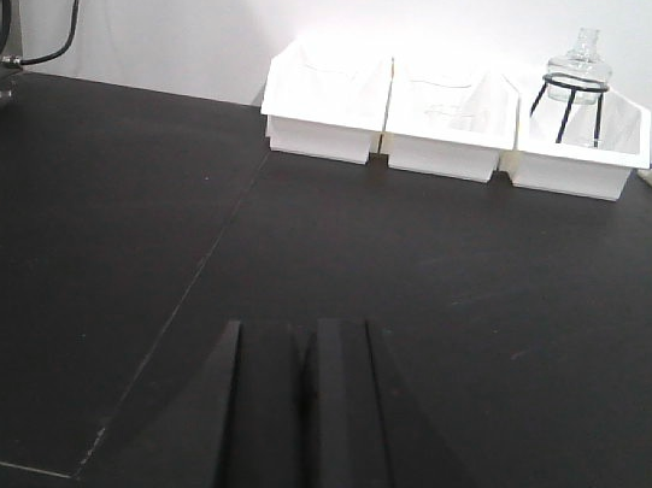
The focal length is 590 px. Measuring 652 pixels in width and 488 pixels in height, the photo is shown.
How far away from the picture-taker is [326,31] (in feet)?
2.980

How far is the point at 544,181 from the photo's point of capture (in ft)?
2.551

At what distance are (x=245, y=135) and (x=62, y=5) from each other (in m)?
0.389

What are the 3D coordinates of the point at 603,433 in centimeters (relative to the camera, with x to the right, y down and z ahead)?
(17.4, 11.9, 39.5)

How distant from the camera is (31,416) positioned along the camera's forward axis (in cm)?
34.0

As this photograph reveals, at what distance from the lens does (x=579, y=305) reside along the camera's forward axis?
532 mm

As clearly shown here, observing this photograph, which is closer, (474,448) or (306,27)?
(474,448)

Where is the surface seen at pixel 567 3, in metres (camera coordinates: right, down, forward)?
(0.347, -0.348, 0.865)

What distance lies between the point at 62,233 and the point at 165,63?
1.695 feet

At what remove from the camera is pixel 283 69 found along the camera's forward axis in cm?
78.0

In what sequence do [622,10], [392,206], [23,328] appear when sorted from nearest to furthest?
[23,328] < [392,206] < [622,10]

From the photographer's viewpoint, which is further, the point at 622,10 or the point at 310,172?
the point at 622,10

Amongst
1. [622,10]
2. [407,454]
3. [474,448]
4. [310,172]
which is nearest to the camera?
[407,454]

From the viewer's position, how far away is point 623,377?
1.476 ft

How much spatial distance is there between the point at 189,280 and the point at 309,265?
0.349 feet

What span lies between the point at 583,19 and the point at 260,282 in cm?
67.6

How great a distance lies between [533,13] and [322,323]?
0.894 metres

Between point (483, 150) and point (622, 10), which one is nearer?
point (483, 150)

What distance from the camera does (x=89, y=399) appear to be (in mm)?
357

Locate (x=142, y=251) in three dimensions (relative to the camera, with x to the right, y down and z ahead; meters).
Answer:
(-0.158, 0.006, 0.511)

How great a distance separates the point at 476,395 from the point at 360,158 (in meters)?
0.436

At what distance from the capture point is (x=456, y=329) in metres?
0.473

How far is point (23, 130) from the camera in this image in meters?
0.735
